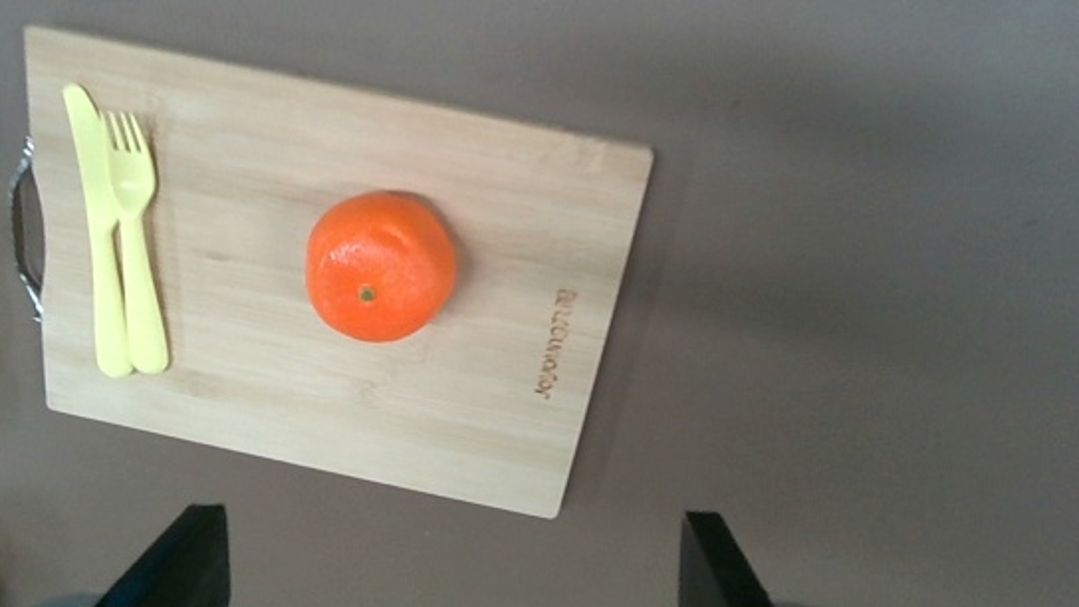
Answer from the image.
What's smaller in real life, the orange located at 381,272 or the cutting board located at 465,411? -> orange
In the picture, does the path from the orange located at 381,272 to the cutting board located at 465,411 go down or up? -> down
